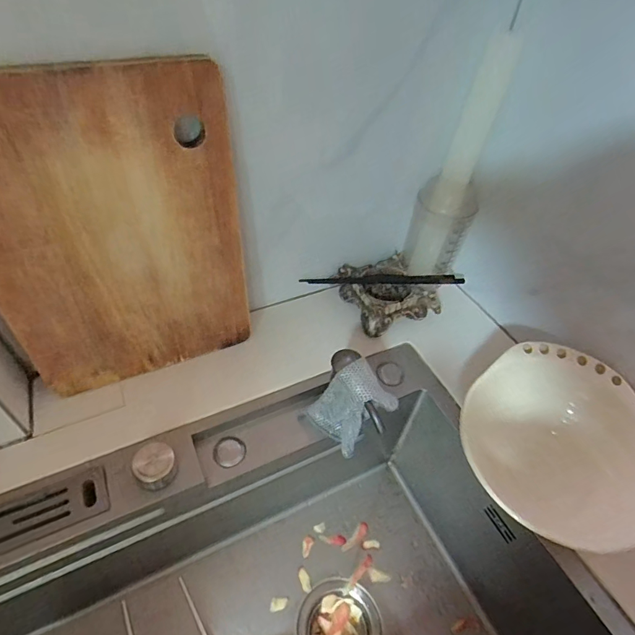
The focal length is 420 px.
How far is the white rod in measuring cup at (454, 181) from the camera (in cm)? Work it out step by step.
Opposite edges: (491, 40), (427, 274)
Real span: about 33.5 cm
Span in pixels = sqrt((491 - 427)^2 + (274 - 40)^2) = 243 px
Depth = focal length * real span / span in pixels = 420 * 33.5 / 243 = 57.9 cm
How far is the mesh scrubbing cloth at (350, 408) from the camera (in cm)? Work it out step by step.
Opposite edges: (369, 365), (313, 424)
Real span: about 10.0 cm
Span in pixels = sqrt((369 - 313)^2 + (424 - 365)^2) = 81 px
Depth = focal length * real span / span in pixels = 420 * 10.0 / 81 = 51.9 cm
